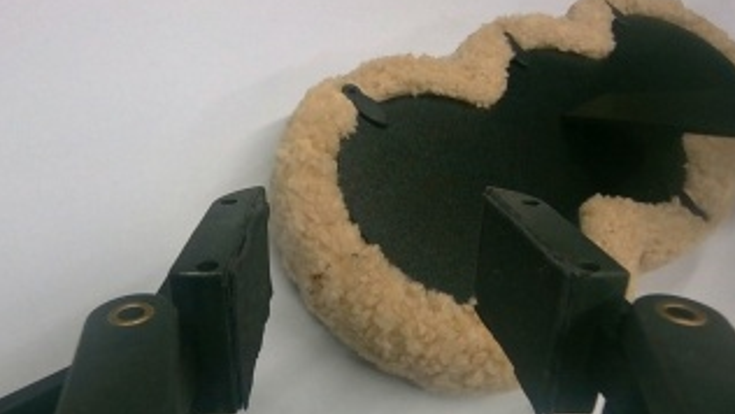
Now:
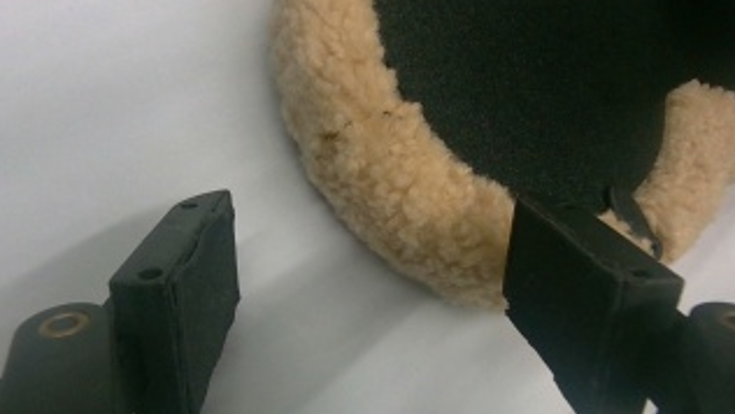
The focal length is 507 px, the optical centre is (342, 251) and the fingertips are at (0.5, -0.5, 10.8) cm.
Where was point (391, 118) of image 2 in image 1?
[358, 258]
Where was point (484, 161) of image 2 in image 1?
[434, 278]
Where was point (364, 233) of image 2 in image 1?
[352, 344]
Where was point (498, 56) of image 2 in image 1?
[436, 201]
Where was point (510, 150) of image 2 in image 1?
[454, 267]
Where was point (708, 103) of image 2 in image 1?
[610, 209]
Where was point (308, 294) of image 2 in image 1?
[315, 397]
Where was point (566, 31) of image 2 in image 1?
[486, 174]
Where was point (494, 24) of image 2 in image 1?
[429, 179]
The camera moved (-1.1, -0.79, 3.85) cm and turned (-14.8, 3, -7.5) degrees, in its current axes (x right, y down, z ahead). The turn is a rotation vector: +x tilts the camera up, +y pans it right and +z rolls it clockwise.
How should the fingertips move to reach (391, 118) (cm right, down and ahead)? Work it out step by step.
In image 1: (358, 258)
Lens distortion: small
Without the rotation = (358, 258) rotated by (14.8, -3, 7.5) degrees = (339, 125)
Shift in x = 339 - 391 = -52 px
Pixels from centre = 339 - 342 = -3 px
Depth = (focal length * move right - pixels from centre * move ahead) / shift = (507 * (-1.1) - (-3) * 3.85) / (-52) = (-557.7 - (-11.55)) / (-52) = -546.15 / (-52) = 10.5 cm
Right of the camera = (x - centre x) * depth / focal length = (391 - 342) * 10.5 / 507 = 1.0 cm
Down from the camera = (y - centre y) * depth / focal length = (118 - 251) * 10.5 / 507 = -2.8 cm
Offset = (right, down, depth) - fingertips = (1.0, -2.8, 10.5) - (0.5, -0.5, 10.8) = (0.5, -2.3, -0.3) cm
Between the fingers? no
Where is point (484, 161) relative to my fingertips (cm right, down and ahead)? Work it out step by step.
In image 1: (434, 278)
Lens distortion: small
Without the rotation = (434, 278) rotated by (14.8, -3, 7.5) degrees = (412, 157)
Shift in x = 412 - 484 = -72 px
Pixels from centre = 412 - 342 = 70 px
Depth = (focal length * move right - pixels from centre * move ahead) / shift = (507 * (-1.1) - 70 * 3.85) / (-72) = (-557.7 - 269.5) / (-72) = -827.2 / (-72) = 11.5 cm
Right of the camera = (x - centre x) * depth / focal length = (484 - 342) * 11.5 / 507 = 3.2 cm
Down from the camera = (y - centre y) * depth / focal length = (161 - 251) * 11.5 / 507 = -2.0 cm
Offset = (right, down, depth) - fingertips = (3.2, -2.0, 11.5) - (0.5, -0.5, 10.8) = (2.7, -1.5, 0.7) cm
Between the fingers? maybe
